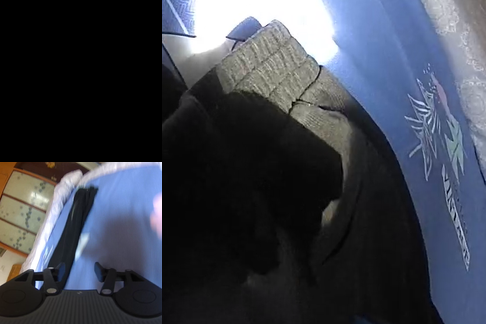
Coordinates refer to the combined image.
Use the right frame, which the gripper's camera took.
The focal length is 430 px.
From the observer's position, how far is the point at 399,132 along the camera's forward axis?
0.440 meters

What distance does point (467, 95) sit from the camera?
767 mm

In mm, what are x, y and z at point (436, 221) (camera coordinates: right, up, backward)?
(133, -66, -492)

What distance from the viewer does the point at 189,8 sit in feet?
0.693

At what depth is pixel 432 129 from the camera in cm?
55.9

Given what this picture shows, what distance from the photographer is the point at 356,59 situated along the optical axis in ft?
1.282

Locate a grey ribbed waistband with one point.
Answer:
[274,65]

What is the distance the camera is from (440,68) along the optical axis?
2.366ft

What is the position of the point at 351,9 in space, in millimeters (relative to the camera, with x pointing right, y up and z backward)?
(32, 154, -418)

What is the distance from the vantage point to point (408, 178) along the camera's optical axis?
0.430 m

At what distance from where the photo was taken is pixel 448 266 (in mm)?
505
